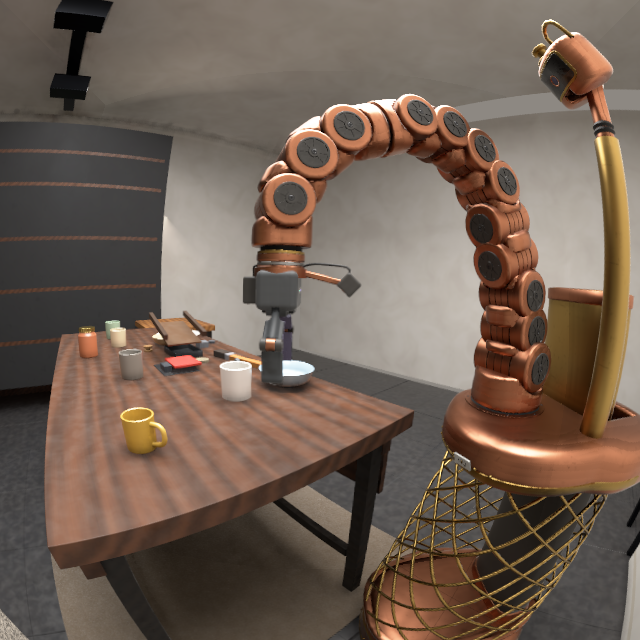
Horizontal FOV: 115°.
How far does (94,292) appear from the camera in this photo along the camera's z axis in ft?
7.421

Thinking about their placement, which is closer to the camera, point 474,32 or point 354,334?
point 474,32

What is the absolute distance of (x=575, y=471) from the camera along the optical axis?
13.69 inches

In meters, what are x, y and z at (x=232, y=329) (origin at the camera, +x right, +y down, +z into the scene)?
(-1.213, 0.132, 4.292)

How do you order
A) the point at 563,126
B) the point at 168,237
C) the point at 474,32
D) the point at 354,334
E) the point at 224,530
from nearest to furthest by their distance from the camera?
the point at 224,530 < the point at 474,32 < the point at 563,126 < the point at 168,237 < the point at 354,334

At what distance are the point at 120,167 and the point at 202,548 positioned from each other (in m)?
2.929

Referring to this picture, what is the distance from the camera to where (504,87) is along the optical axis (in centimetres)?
203.3

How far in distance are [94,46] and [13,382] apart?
112.64 inches

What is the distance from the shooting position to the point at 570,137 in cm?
210.4

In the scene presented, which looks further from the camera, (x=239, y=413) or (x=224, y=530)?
(x=224, y=530)

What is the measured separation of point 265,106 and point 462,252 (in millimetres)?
2710

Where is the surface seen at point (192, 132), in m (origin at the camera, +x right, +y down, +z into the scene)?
(-1.666, -2.449, 3.420)

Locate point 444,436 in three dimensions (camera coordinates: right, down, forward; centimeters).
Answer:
(24.3, 22.8, 56.0)

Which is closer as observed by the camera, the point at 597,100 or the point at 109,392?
the point at 597,100

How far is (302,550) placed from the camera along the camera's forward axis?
1118 mm

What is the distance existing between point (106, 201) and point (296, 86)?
2.083 meters

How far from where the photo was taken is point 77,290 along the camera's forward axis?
2149 millimetres

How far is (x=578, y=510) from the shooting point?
46.7 cm

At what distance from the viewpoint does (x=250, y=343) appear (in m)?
4.524

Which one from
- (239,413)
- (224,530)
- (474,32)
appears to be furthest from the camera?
(474,32)

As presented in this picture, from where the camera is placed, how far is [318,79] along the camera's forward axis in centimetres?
239.3

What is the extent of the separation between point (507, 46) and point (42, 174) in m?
3.872

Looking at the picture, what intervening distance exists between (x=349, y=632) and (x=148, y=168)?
345.1 cm
